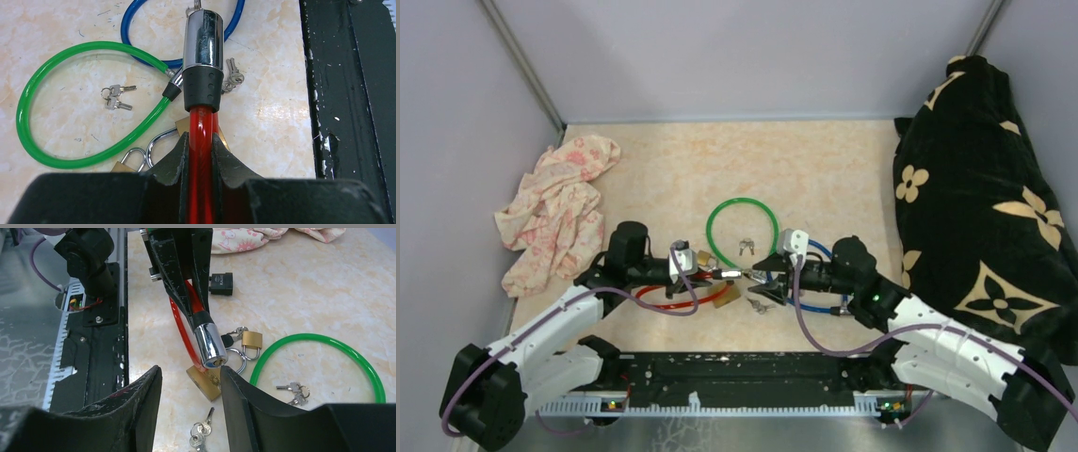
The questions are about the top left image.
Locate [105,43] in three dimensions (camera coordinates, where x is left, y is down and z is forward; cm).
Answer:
(14.4, -10.2, 30.1)

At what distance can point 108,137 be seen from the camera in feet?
0.90

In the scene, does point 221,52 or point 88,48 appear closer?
point 221,52

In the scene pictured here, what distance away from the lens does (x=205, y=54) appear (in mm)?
112

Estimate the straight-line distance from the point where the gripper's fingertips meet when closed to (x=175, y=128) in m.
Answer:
0.12

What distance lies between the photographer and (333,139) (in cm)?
24.6

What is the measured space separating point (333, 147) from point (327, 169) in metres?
0.03

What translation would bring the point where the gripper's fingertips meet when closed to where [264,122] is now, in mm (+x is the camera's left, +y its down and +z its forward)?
(-82, -6, 113)

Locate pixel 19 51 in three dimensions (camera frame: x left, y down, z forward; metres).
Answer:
(0.313, -0.104, 0.344)

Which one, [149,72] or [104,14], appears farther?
[104,14]

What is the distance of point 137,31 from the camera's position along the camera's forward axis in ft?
1.09

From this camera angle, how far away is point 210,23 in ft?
0.39

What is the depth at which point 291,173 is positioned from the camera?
0.24 metres

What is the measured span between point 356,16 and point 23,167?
523 mm

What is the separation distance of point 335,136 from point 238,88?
0.14m

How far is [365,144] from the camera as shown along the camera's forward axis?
0.24 metres

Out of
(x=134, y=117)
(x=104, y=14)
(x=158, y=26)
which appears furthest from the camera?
(x=104, y=14)

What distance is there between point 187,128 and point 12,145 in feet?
0.84

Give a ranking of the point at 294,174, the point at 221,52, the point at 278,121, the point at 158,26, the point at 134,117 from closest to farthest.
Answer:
1. the point at 221,52
2. the point at 294,174
3. the point at 278,121
4. the point at 134,117
5. the point at 158,26

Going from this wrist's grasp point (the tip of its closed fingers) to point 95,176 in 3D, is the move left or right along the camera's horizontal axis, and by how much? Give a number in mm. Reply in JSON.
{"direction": "left", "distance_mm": 19}

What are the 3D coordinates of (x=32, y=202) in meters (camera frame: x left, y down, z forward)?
(0.027, 0.014, 0.032)

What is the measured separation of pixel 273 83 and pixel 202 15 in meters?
0.19

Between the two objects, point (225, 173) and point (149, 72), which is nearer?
point (225, 173)

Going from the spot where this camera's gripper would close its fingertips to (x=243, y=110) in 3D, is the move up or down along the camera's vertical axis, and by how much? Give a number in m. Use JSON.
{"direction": "up", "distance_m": 0.021}

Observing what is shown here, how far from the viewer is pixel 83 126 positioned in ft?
0.93

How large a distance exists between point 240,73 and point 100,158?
0.721 ft

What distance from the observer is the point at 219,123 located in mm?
267
